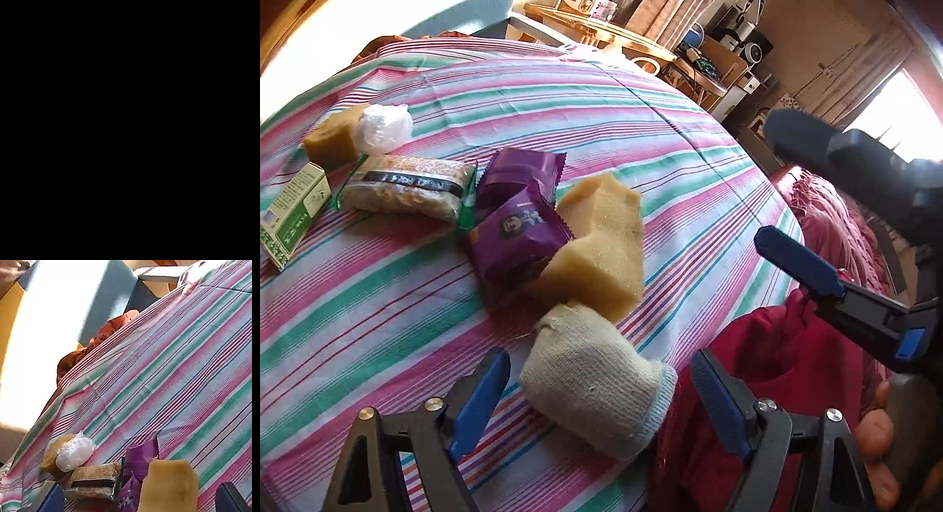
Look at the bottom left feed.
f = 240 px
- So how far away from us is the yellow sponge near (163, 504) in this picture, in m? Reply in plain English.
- The z-distance from the camera to the yellow sponge near (163, 504) is 0.171 metres.
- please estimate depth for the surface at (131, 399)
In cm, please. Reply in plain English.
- From the viewpoint of this photo, the surface at (131, 399) is 38.9 centimetres away.
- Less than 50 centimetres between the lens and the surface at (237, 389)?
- yes
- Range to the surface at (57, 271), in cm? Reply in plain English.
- Measured from the camera, the surface at (57, 271) is 91.0 centimetres away.
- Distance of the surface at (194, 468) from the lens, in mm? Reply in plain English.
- From where the picture was taken, the surface at (194, 468) is about 229 millimetres away.
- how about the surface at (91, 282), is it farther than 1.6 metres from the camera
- no
